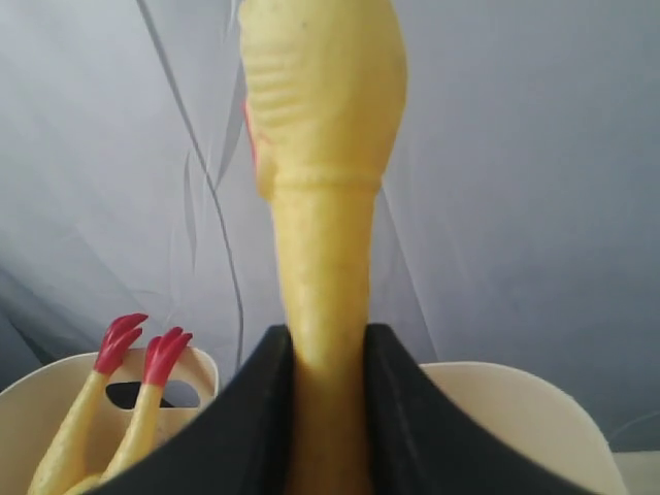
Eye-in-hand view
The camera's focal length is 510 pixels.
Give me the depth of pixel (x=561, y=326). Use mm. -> 431
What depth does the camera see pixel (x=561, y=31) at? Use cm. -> 31.6
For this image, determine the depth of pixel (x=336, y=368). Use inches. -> 3.8
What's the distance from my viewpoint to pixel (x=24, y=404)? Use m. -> 0.346
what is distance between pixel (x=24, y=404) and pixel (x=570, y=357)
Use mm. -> 426
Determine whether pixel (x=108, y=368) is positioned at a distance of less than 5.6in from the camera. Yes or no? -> No
